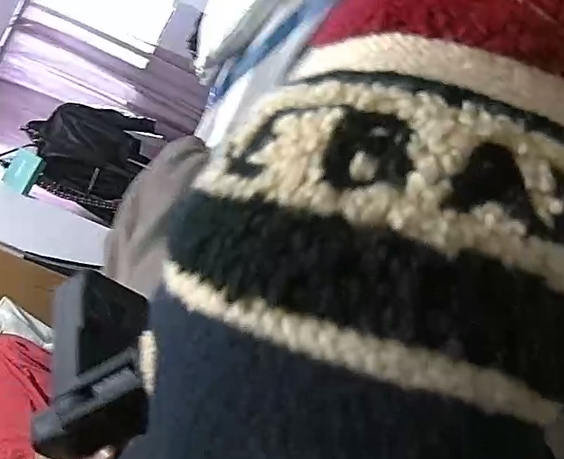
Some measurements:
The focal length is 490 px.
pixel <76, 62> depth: 4.2 meters
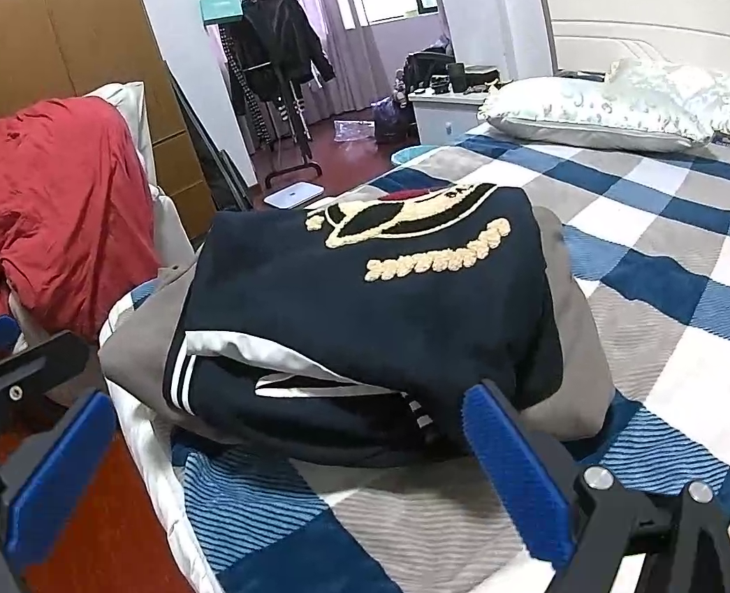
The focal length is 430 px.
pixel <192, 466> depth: 0.4 meters
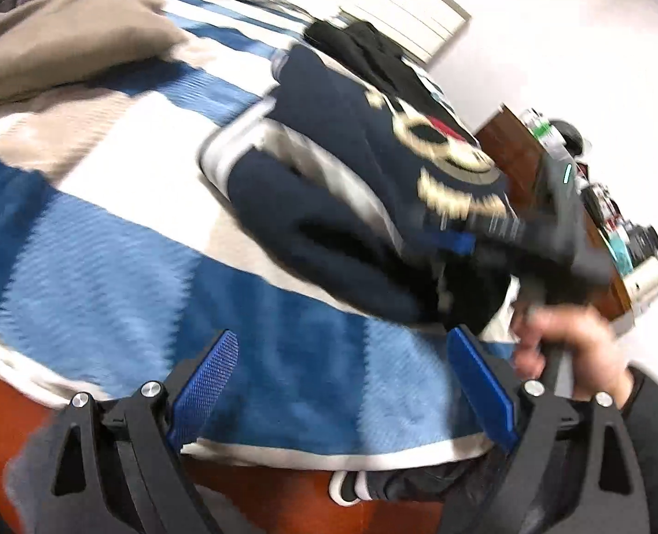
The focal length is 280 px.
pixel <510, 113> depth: 1.1 meters
